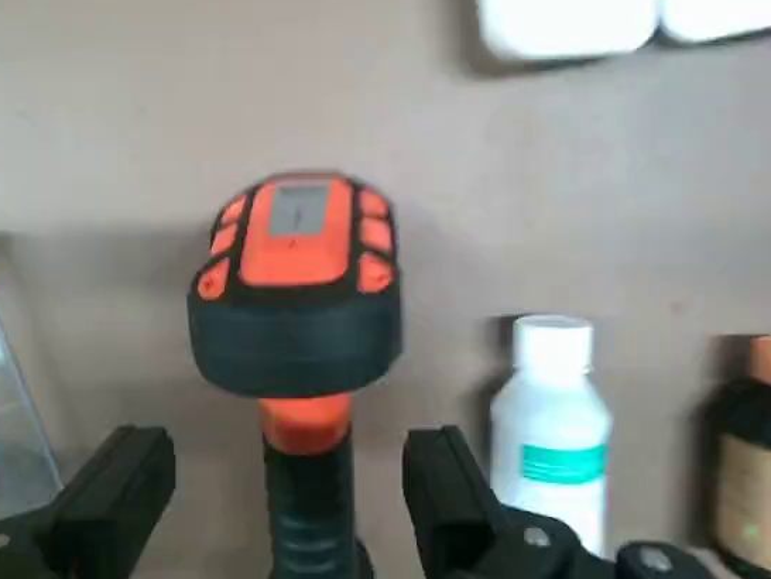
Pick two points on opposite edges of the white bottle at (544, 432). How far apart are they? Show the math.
Physical size ≈ 4.3 cm
Edge pixels: (493, 429), (607, 436)
Apparent size = √((607 − 493)² + (436 − 429)²) = 114 px
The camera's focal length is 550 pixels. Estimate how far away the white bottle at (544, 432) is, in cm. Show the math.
Distance = focal length × physical size ÷ apparent size = 550 × 4.3 ÷ 114 = 20.7 cm
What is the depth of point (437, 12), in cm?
22.8
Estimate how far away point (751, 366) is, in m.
0.230
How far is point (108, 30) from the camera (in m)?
0.235
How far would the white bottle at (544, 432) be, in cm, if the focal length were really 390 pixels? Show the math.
Distance = focal length × physical size ÷ apparent size = 390 × 4.3 ÷ 114 = 14.7 cm
